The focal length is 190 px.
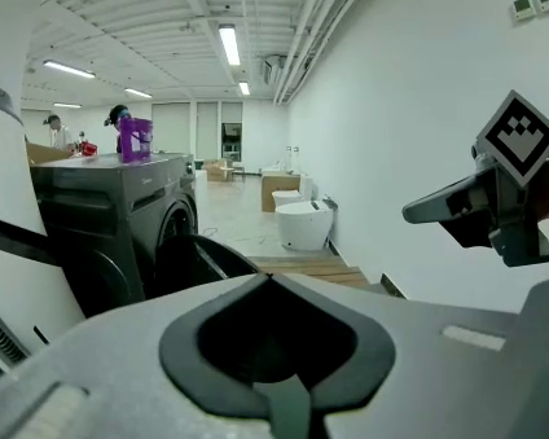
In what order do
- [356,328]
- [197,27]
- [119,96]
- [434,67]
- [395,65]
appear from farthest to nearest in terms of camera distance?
[119,96]
[197,27]
[395,65]
[434,67]
[356,328]

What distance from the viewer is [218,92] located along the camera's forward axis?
4051mm

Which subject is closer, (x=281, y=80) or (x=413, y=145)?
(x=413, y=145)

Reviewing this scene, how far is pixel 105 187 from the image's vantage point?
0.408m

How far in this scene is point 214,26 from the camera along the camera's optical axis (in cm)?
165.6

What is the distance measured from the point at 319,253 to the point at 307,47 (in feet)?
8.348

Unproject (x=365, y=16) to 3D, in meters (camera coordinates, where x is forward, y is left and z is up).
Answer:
(1.048, -0.827, 1.688)

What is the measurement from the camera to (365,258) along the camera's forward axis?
5.034 ft

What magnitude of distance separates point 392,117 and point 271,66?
9.361 feet

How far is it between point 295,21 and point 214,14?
40.09 inches

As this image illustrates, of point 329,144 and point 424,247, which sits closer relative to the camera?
point 424,247

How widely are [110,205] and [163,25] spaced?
2.973 meters

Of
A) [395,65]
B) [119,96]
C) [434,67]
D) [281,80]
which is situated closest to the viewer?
[434,67]

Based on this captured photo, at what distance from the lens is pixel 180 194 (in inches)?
30.28

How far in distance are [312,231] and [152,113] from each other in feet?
16.493

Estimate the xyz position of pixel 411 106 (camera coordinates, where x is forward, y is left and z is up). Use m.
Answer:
(0.904, -0.820, 0.626)

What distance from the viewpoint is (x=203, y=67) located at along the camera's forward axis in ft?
10.365

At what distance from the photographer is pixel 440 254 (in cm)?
82.2

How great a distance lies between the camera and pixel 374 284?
52.60 inches

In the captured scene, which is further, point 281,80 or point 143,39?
point 281,80

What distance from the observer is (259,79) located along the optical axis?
12.403 feet

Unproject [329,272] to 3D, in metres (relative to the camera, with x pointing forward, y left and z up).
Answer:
(1.673, -0.467, -0.462)

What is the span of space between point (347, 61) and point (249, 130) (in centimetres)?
325.6
